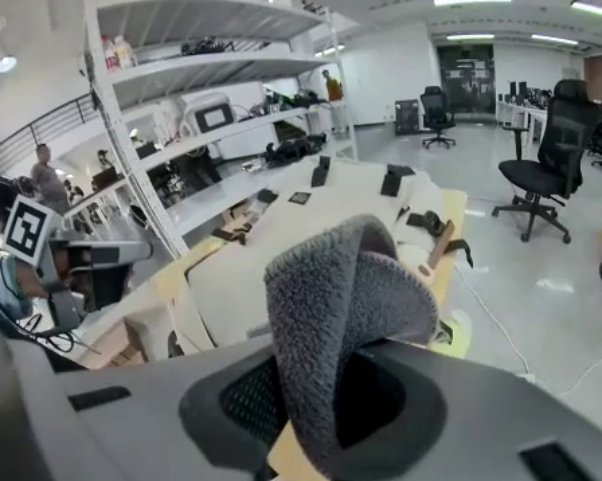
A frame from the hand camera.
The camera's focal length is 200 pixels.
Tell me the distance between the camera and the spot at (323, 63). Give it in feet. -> 5.0
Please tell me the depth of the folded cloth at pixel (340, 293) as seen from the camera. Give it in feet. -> 0.2
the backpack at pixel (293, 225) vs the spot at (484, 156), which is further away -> spot at (484, 156)
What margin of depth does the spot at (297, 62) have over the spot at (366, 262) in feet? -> 4.0
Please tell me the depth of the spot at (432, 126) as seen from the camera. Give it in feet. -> 9.8
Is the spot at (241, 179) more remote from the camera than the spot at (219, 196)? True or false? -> true
